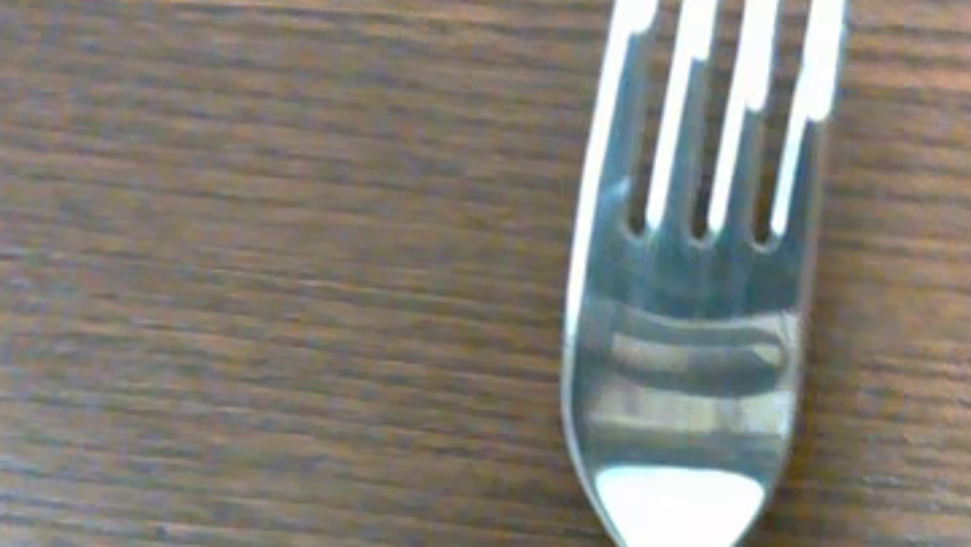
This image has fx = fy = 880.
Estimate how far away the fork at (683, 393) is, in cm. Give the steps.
Actual span ≈ 2.6 cm
Opposite edges: (563, 379), (796, 408)
Span in the image = sqrt((796 - 563)^2 + (408 - 379)^2) = 235 px
Distance from the camera = focal length * actual span / span in the image = 880 * 2.6 / 235 = 9.7 cm
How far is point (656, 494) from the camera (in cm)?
9.5
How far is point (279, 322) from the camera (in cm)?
9.9
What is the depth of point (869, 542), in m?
0.100
